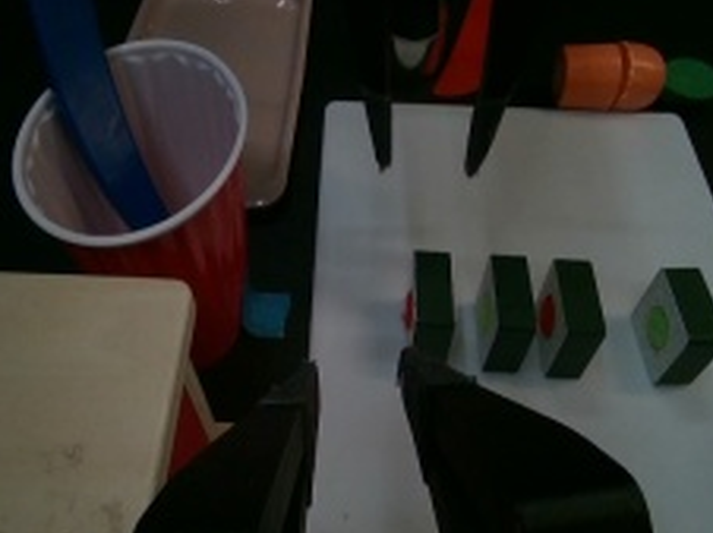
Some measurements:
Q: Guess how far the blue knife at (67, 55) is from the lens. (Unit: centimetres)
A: Roughly 19.9 centimeters.
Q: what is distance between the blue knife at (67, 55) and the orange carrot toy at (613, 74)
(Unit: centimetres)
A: Estimated: 31.9 centimeters.
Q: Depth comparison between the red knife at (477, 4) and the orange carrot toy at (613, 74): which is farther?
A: It would be the red knife.
